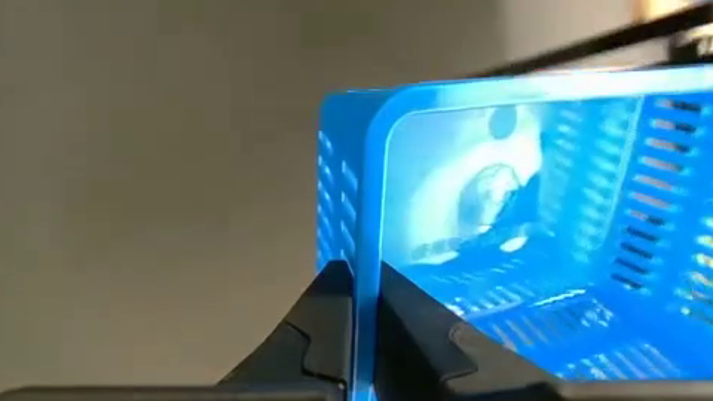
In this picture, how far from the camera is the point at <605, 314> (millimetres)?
The depth is 213 millimetres.

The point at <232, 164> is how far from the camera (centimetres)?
Roughly 30.9 centimetres from the viewpoint.

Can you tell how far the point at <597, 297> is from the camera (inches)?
The camera is 8.6 inches from the point at <597, 297>.

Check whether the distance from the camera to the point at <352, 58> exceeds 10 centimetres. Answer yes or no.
Yes.

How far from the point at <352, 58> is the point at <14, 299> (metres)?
Straight line: 0.260 metres.

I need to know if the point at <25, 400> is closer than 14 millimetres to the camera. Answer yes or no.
No.

